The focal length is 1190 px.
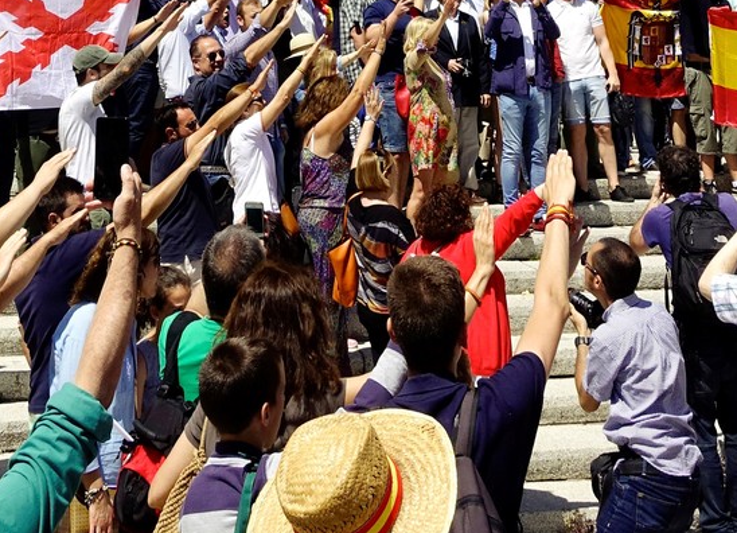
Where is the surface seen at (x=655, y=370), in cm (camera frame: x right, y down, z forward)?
(120, 43, 498)

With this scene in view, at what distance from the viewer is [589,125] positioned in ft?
37.9

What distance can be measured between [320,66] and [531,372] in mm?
5082

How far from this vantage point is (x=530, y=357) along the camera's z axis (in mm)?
3324

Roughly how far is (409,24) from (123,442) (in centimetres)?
555

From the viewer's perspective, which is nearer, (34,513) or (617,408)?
(34,513)

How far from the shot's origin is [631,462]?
16.1ft

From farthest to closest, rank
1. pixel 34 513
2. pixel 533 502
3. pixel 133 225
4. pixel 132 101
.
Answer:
pixel 132 101 → pixel 533 502 → pixel 133 225 → pixel 34 513

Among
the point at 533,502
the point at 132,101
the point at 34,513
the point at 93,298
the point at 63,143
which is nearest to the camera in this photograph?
the point at 34,513

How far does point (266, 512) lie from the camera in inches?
107

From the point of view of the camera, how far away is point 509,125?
10.0m

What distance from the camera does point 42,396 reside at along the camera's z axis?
4.90 m

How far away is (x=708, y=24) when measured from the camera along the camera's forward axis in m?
11.3

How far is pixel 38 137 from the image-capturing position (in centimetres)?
987

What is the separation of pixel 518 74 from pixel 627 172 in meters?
2.26

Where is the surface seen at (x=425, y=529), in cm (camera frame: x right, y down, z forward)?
(12, 53, 242)

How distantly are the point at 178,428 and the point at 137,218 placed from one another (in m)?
1.37

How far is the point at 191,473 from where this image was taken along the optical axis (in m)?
3.59

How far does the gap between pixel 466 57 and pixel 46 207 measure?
552 centimetres

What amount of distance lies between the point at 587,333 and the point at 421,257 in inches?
74.1

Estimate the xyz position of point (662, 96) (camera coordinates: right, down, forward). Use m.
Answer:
(2.77, -1.60, 11.18)

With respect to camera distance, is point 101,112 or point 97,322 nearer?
point 97,322

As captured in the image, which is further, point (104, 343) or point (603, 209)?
point (603, 209)
